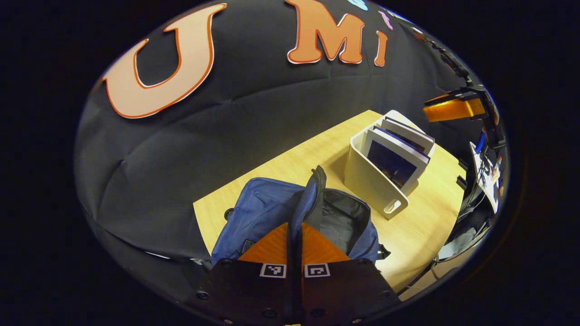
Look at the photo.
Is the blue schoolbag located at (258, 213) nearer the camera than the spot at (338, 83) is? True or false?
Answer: True
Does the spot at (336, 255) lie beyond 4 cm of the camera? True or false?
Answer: True
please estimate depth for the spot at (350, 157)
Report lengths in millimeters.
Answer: 367 mm
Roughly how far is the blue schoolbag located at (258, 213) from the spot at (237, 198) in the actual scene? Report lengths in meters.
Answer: 0.168 m
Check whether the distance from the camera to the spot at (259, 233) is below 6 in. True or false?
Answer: False
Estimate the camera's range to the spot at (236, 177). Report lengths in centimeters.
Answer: 52.1 cm
